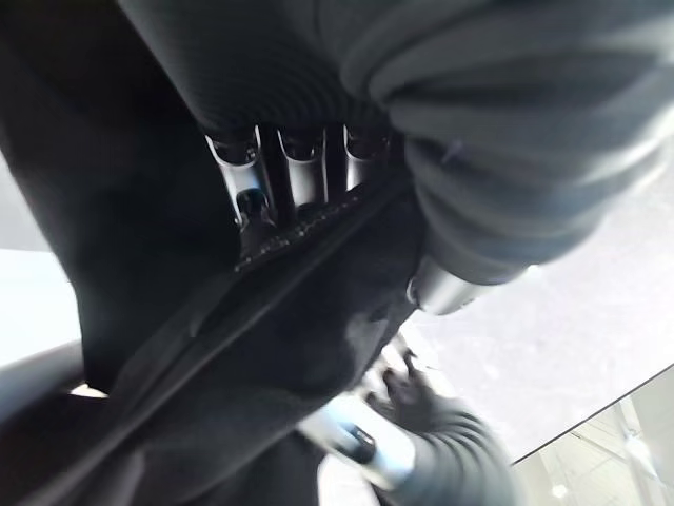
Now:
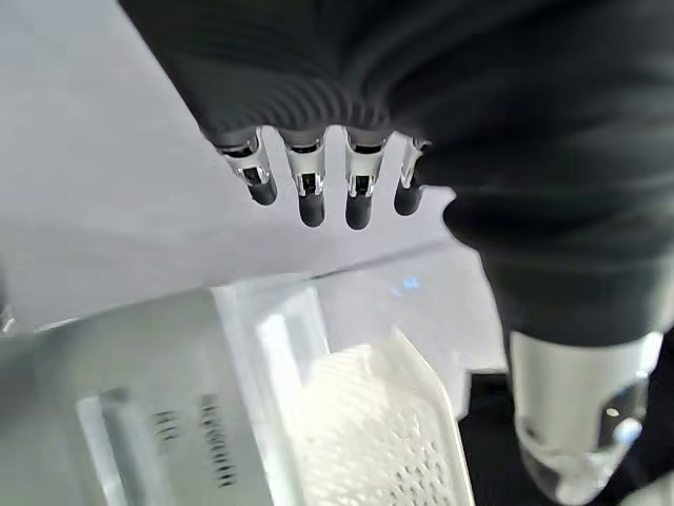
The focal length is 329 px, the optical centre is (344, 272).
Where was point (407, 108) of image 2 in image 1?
on the gripper
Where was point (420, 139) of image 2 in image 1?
on the gripper
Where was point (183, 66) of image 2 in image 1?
on the gripper
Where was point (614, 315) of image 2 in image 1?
on the gripper
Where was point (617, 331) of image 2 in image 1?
on the gripper
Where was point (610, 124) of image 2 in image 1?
moved
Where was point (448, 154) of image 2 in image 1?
on the gripper
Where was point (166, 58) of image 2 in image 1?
on the gripper
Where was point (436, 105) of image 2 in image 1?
on the gripper
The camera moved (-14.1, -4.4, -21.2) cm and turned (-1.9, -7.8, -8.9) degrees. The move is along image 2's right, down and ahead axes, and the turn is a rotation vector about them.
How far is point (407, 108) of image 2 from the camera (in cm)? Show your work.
In image 1: it moves with the camera, so can't triangulate
Depth ≈ 6.0 cm
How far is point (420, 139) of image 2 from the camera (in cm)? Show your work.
In image 1: it moves with the camera, so can't triangulate
Depth ≈ 6.7 cm
